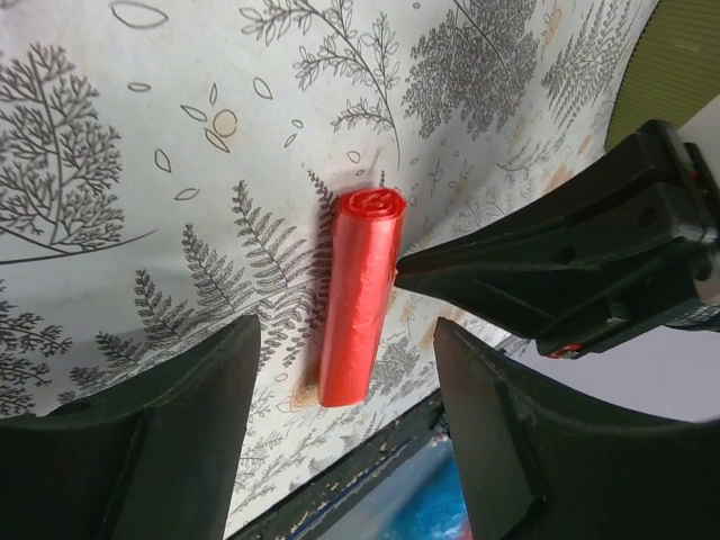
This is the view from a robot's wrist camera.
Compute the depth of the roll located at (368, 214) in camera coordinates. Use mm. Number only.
162
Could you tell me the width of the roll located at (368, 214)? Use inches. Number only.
1.0
